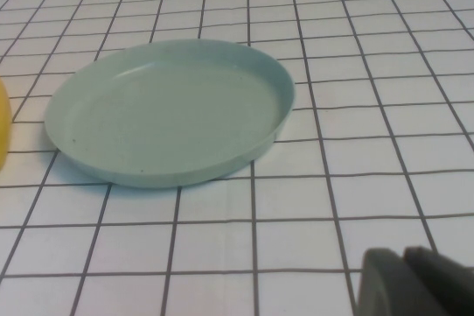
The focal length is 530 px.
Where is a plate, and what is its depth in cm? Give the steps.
Pixel: (170, 113)
Endpoints: (46, 129), (293, 98)
Span in pixels = sqrt((293 - 46)**2 + (129 - 98)**2) = 249 px
True span ~ 18.4 cm
Depth = focal length * true span / span in pixels = 530 * 18.4 / 249 = 39.2 cm
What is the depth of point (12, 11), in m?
0.622
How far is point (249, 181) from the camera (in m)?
0.353
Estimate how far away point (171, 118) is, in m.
0.411
